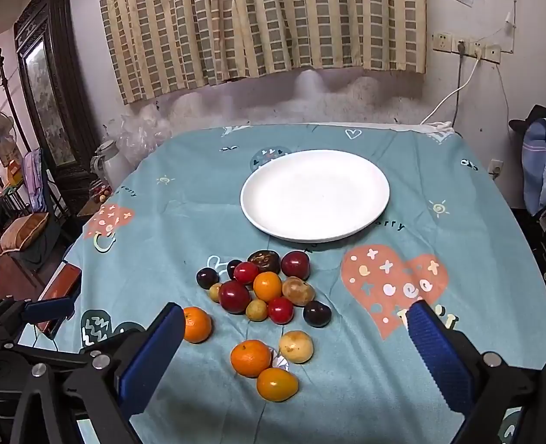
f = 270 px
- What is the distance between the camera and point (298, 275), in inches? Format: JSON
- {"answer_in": 13.3}
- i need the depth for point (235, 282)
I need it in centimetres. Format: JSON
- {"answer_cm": 33.0}
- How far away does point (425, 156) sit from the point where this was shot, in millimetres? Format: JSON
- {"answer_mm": 498}
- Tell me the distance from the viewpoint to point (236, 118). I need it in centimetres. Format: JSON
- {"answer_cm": 123.8}
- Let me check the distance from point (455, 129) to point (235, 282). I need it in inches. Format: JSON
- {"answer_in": 47.5}
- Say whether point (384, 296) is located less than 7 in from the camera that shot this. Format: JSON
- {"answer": false}
